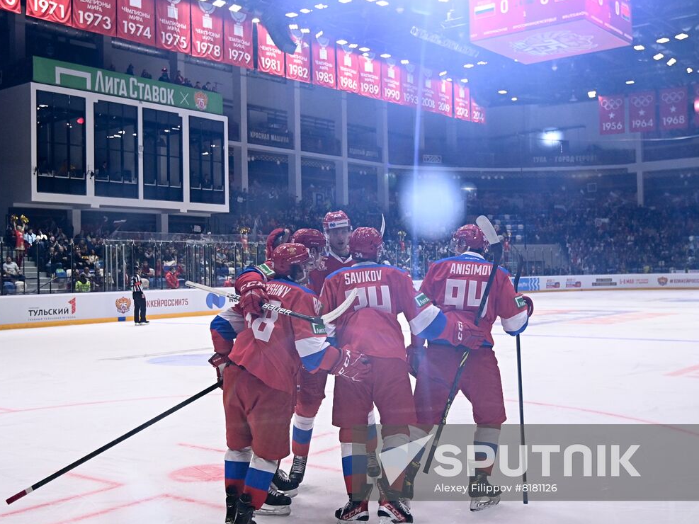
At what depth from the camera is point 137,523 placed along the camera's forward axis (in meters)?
3.95

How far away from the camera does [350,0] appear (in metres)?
23.0

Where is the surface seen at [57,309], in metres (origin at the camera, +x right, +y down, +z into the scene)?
(-6.76, 1.11, 17.72)

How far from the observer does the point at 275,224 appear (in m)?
29.7

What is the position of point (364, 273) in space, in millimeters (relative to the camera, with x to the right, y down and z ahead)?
(78, 62, 4188)

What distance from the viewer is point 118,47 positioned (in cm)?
2936

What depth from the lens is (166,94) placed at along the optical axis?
26383 mm

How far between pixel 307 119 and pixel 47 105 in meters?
15.8

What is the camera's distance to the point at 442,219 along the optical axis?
134 feet

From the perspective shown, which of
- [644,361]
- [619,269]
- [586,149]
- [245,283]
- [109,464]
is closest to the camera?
[245,283]

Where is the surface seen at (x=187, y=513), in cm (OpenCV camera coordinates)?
(-86, 133, 411)

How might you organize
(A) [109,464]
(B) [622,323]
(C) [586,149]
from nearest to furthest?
1. (A) [109,464]
2. (B) [622,323]
3. (C) [586,149]

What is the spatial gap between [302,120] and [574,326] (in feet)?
75.7

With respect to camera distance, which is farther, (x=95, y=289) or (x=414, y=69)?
(x=414, y=69)

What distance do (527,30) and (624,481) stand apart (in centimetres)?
1162

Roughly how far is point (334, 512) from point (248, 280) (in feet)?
4.46

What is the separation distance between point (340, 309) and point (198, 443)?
7.90ft

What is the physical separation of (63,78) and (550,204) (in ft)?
93.1

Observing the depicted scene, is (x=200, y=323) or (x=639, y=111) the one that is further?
(x=639, y=111)

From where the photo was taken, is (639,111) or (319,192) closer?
(639,111)

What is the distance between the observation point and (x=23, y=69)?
2288 centimetres

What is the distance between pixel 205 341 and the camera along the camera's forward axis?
45.4 feet

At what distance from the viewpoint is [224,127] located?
2855cm
